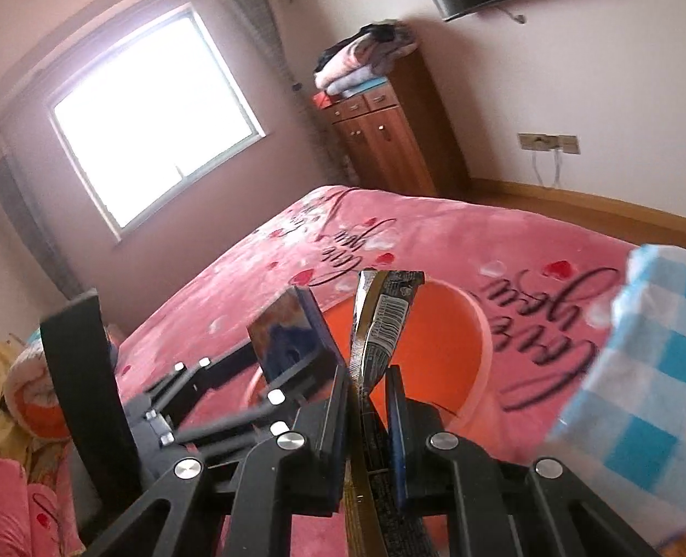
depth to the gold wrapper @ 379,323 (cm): 13
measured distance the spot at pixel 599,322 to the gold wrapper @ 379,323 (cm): 45
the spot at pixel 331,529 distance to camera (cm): 37
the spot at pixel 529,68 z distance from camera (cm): 113
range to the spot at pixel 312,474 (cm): 7
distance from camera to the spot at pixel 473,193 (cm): 199
